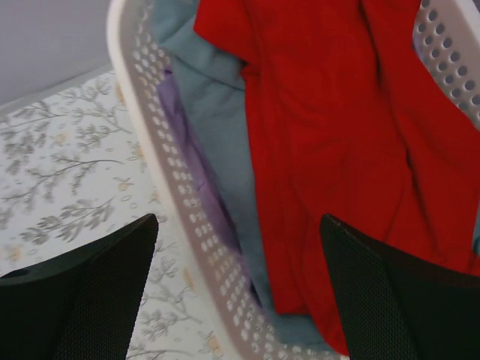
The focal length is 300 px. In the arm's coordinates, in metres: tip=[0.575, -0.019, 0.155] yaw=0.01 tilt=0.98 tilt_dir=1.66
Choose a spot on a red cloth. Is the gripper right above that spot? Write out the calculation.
Red cloth: at (358, 140)
Spot straight below the gripper: (251, 219)
Error right in the picture ~ 0.077 m
Error up in the picture ~ 0.054 m
Picture right, in the arm's axes = (cos(yaw), sin(yaw)) = (cos(0.01), sin(0.01)) = (1.000, 0.010)
Picture up, in the arm's axes = (-sin(yaw), cos(yaw)) = (-0.010, 1.000)
Move = error right * picture right + error up * picture up = 0.077 * (1.000, 0.010) + 0.054 * (-0.010, 1.000) = (0.076, 0.055) m
New position = tip + move = (0.575, -0.019) + (0.076, 0.055) = (0.651, 0.036) m
Length of the move = sqrt(0.076**2 + 0.055**2) = 0.094 m
Lined up (within 0.02 m)? 0.094 >= 0.02, so no
